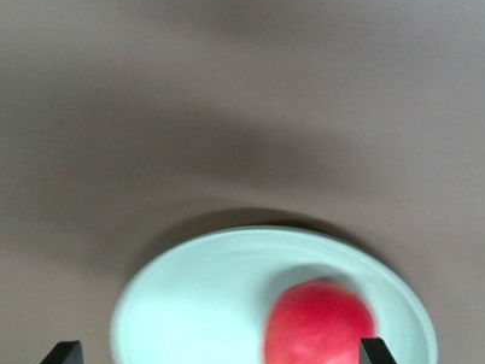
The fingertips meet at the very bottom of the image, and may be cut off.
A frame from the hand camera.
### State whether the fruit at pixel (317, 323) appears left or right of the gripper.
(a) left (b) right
(b)

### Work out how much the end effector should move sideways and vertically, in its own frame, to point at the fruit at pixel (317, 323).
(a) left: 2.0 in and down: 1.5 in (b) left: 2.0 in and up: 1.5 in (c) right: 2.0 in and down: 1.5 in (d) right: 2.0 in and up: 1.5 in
(c)

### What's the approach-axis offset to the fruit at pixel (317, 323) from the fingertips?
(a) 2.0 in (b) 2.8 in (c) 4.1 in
(c)

